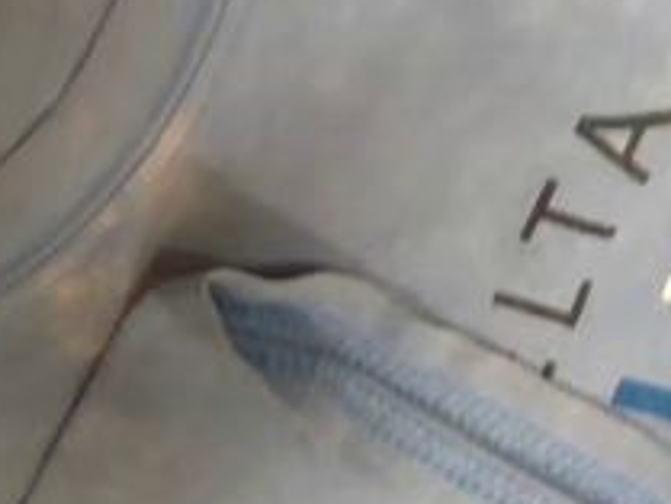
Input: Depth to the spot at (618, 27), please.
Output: 6.6 in.
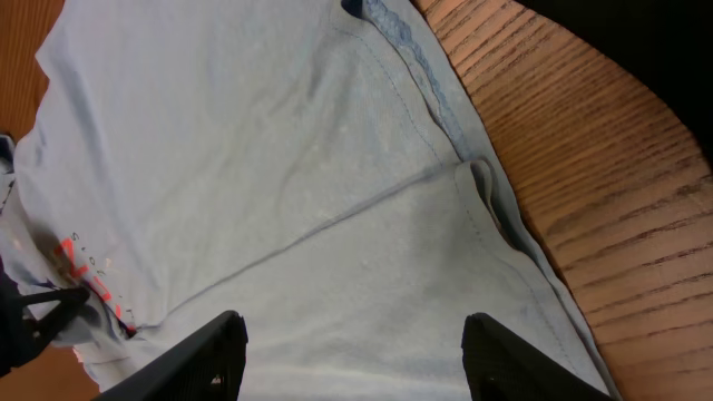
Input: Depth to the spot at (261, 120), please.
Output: 8.1 in.
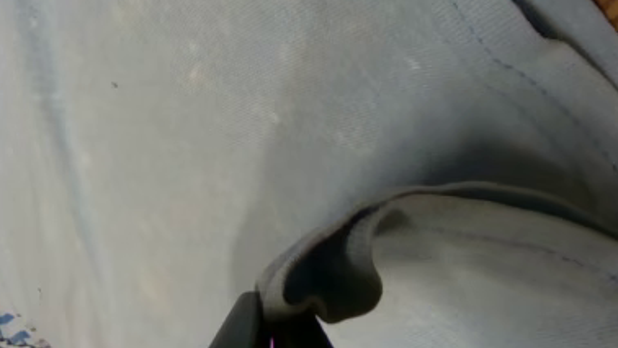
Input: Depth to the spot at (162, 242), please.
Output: 8.5 in.
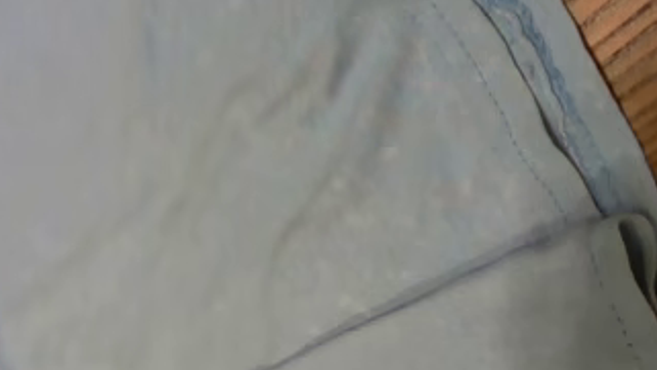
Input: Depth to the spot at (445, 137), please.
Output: 6.9 in.
